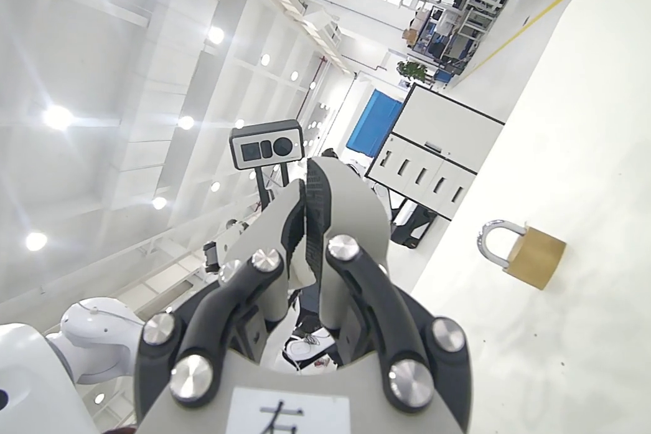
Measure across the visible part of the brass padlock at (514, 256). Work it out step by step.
Actual size ≈ 4.8 cm
Edges: (507, 273), (529, 226)
Size in the image = sqrt((529 - 507)^2 + (273 - 226)^2) = 52 px
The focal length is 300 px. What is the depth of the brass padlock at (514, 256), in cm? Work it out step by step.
Distance = focal length * actual size / size in the image = 300 * 4.8 / 52 = 27.7 cm
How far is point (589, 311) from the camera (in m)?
0.202
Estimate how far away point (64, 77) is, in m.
2.983
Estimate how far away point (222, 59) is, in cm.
483.2
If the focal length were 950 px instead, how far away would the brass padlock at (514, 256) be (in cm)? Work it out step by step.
Distance = focal length * actual size / size in the image = 950 * 4.8 / 52 = 87.7 cm
